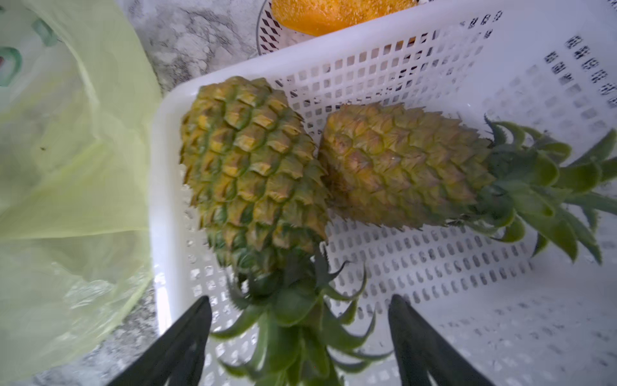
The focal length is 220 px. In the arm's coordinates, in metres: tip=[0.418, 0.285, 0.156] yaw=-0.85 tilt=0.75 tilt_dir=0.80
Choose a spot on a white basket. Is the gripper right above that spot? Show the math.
White basket: at (160, 187)
Going straight down, the gripper lands at: (303, 305)
Gap right in the picture ~ -0.104 m
Gap up in the picture ~ 0.065 m
Picture right, in the arm's axes = (cos(yaw), sin(yaw)) = (cos(-0.85), sin(-0.85)) = (0.660, -0.751)
Picture up, in the arm's axes = (-sin(yaw), cos(yaw)) = (0.751, 0.660)
Move = gap right * picture right + gap up * picture up = -0.104 * (0.660, -0.751) + 0.065 * (0.751, 0.660) = (-0.020, 0.121) m
Target = tip + move = (0.418, 0.285) + (-0.020, 0.121) = (0.398, 0.406) m
Distance to move = sqrt((-0.020)**2 + 0.121**2) = 0.123 m
Lined up (within 0.02 m)? 0.123 >= 0.02, so no
